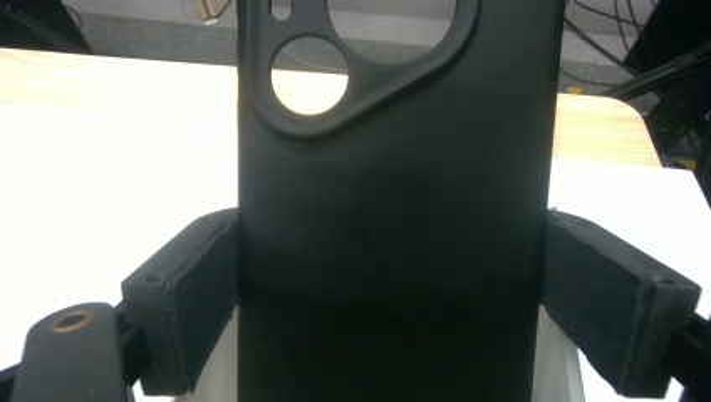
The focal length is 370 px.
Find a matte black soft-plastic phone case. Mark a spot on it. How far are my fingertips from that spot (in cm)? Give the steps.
Where the fingertips would meet: at (383, 222), depth ≈ 11.2 cm
Matte black soft-plastic phone case: at (393, 185), depth ≈ 8.2 cm
Forward = object depth - fingertip depth = 8.2 - 11.2 = -3.0 cm
Right of the fingertips ≈ 0.0 cm
Down from the fingertips ≈ -1.0 cm
Straight-line distance = √(forward² + right² + down²) = √((-3.0)² + 0.0² + (-1.0)²) = 3.2 cm
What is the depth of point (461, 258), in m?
0.083
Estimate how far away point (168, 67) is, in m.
0.350
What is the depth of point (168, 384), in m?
0.066
